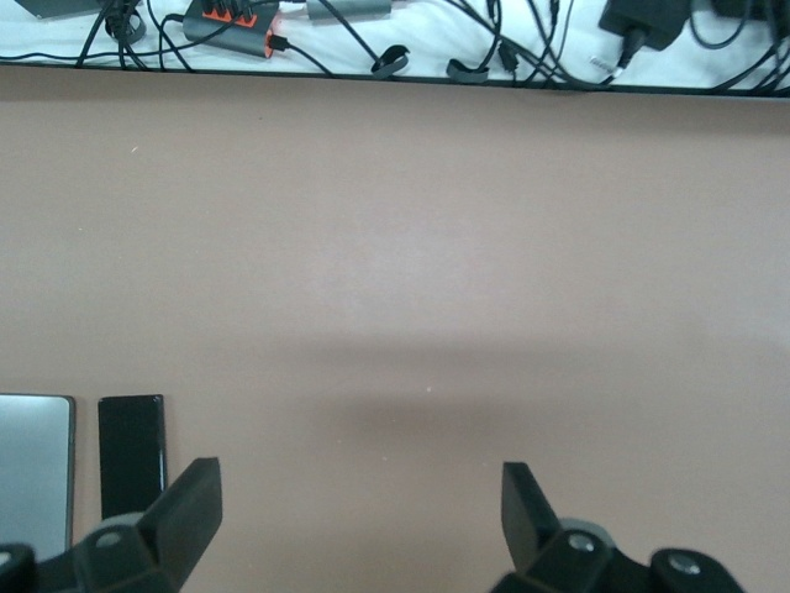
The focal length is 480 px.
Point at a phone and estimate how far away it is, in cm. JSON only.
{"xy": [132, 457], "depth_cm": 53.5}
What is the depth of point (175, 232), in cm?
54.4
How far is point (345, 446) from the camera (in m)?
0.54
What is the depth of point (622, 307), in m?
0.54
